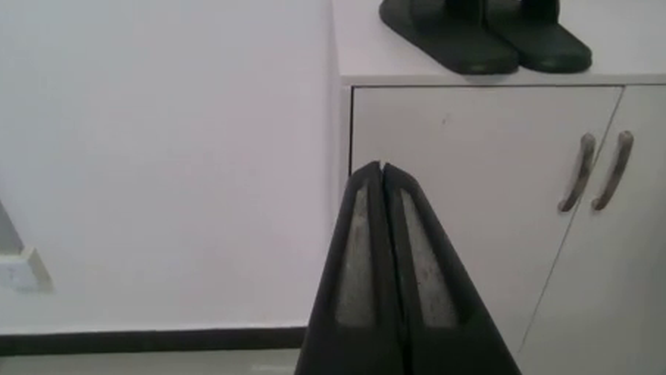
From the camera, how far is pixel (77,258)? Roughly 0.815 metres from the viewpoint.
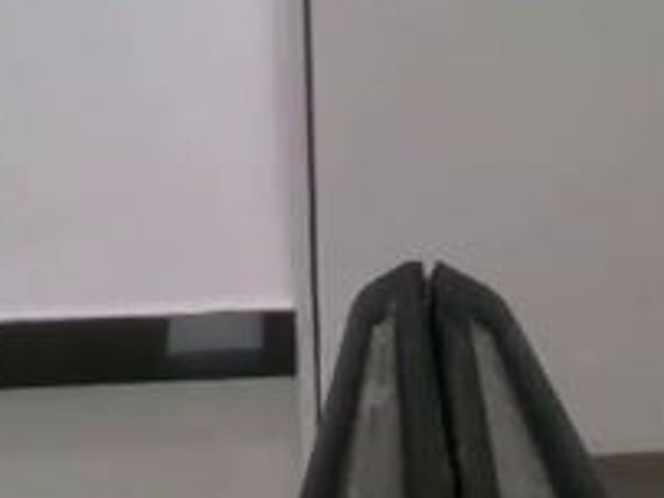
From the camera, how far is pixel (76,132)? Roughly 0.799 metres from the viewpoint.
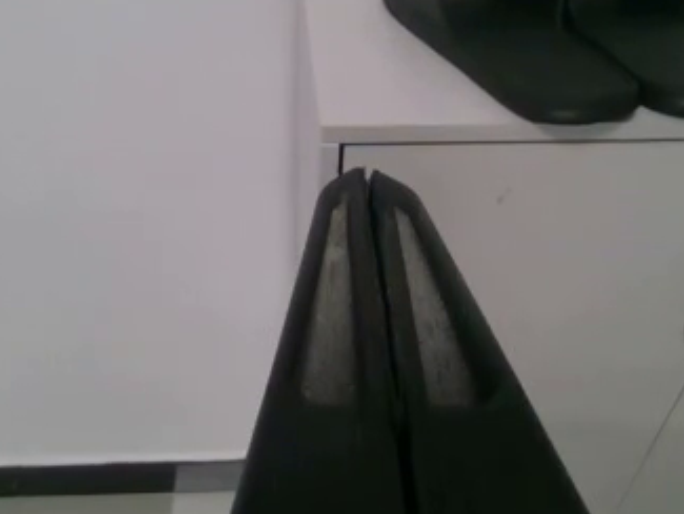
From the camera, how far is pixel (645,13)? Roughly 0.382 metres from the viewpoint.
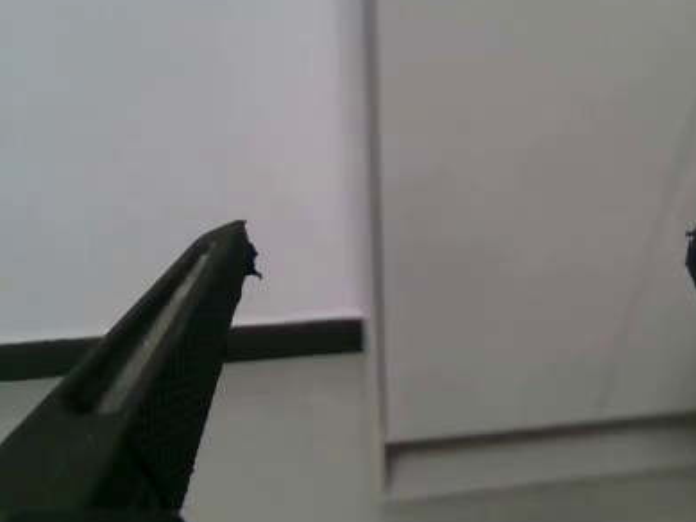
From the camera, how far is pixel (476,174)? Roughly 0.409 metres from the viewpoint.
